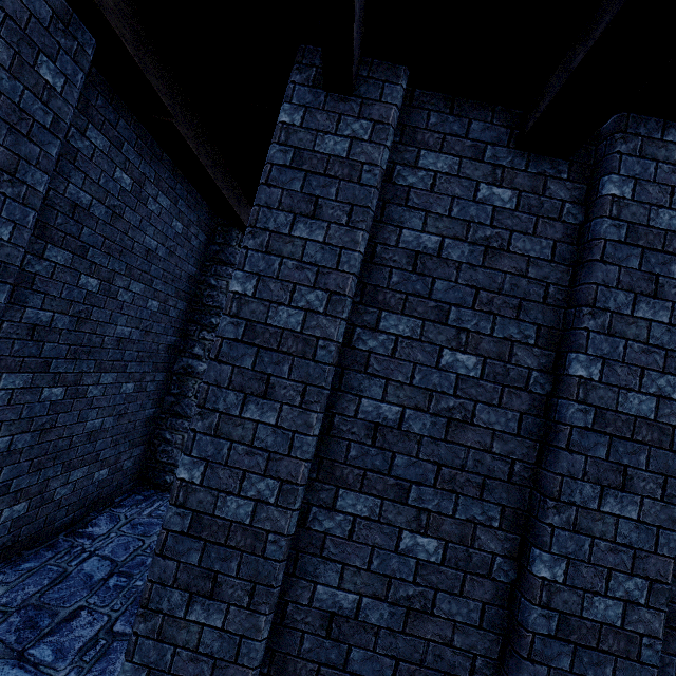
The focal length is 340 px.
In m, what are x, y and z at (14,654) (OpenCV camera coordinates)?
(-3.07, 3.00, 3.21)

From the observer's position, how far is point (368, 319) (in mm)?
2875

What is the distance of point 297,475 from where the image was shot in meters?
2.56

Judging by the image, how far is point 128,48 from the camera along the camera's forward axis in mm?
2967

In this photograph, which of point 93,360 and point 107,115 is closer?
point 107,115

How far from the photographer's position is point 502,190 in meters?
2.96

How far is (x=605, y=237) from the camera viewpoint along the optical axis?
106 inches

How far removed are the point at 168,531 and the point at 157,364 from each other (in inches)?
187

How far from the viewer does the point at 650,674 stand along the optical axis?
93.7 inches

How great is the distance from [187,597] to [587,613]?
9.54ft

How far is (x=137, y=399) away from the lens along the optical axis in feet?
20.5

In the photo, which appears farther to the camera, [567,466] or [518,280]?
[518,280]

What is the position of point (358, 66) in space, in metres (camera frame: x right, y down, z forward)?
(0.17, -2.25, 2.80)

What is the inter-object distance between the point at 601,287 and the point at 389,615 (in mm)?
3058

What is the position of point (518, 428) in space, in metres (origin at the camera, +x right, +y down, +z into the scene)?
(1.47, 0.74, 2.76)

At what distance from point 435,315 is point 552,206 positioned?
4.63 feet

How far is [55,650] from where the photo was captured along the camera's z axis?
334cm

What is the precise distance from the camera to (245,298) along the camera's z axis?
2.71 metres

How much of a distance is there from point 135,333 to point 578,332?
613 centimetres

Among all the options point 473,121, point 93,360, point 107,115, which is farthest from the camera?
point 93,360

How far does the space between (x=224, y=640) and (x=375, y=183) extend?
367cm

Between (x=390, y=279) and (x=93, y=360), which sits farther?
(x=93, y=360)

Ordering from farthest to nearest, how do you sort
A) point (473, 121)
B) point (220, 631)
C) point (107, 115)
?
1. point (107, 115)
2. point (473, 121)
3. point (220, 631)
